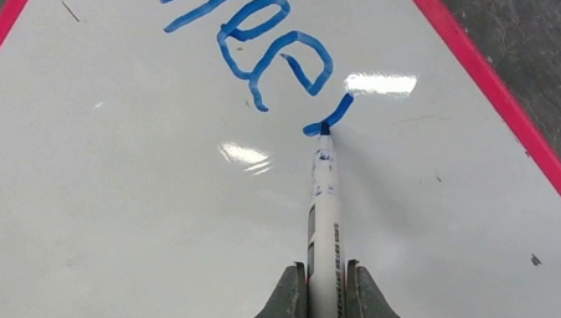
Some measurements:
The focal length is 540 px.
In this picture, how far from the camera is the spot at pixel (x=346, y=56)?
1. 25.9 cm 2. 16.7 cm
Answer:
2. 16.7 cm
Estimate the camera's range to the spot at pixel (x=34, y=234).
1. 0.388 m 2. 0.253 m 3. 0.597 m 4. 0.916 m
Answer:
2. 0.253 m
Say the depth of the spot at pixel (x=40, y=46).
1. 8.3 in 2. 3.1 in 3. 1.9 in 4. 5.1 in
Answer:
1. 8.3 in
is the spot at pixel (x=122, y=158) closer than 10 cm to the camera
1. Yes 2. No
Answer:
2. No
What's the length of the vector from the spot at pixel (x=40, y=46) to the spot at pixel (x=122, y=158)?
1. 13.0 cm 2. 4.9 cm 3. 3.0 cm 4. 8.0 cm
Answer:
2. 4.9 cm
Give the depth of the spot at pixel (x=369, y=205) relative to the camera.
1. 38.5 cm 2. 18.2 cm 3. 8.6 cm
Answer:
2. 18.2 cm
